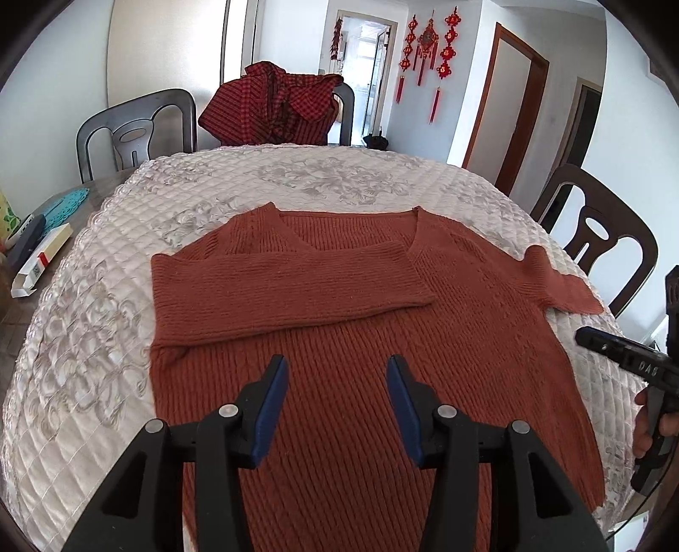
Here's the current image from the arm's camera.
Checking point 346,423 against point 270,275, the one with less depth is point 346,423.
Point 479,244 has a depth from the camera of 27.1 cm.
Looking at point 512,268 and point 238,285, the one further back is point 512,268.
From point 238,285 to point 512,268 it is 27.4 cm.
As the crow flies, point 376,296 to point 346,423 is 9.3 cm.
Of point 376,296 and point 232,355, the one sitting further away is point 376,296.
